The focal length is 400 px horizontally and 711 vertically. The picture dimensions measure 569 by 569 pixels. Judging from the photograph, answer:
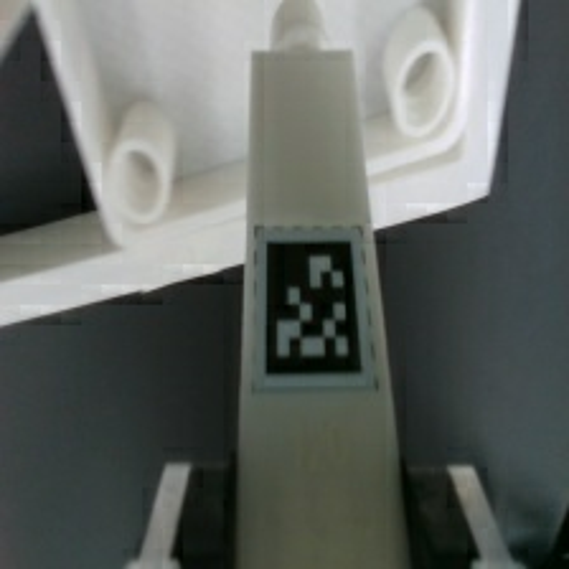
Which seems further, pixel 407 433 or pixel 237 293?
pixel 407 433

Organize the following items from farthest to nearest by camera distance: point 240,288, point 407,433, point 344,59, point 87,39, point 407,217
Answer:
point 407,433 → point 240,288 → point 407,217 → point 87,39 → point 344,59

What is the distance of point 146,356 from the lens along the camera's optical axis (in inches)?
13.00

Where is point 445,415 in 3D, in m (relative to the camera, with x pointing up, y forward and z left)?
(-0.073, 0.384, -0.150)

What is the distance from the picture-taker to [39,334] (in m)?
0.31

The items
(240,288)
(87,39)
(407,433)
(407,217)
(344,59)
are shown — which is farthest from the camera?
(407,433)

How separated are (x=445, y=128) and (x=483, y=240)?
0.318ft

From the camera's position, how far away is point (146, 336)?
1.053ft

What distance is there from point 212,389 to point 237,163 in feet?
0.45

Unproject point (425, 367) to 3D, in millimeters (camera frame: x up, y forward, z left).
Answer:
(-43, 354, -121)

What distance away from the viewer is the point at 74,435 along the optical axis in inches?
14.27

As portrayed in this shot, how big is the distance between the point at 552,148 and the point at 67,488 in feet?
1.46

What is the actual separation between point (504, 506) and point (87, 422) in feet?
1.44

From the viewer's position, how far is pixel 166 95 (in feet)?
0.79

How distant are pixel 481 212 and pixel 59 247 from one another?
0.954 feet

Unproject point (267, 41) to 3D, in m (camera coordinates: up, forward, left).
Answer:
(0.078, 0.233, 0.012)

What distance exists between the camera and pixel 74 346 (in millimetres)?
320

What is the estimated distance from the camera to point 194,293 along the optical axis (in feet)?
1.01

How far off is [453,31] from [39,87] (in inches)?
9.35

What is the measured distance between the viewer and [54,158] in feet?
0.84

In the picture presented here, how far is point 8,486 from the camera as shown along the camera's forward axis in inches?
15.17

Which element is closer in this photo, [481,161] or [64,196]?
[481,161]
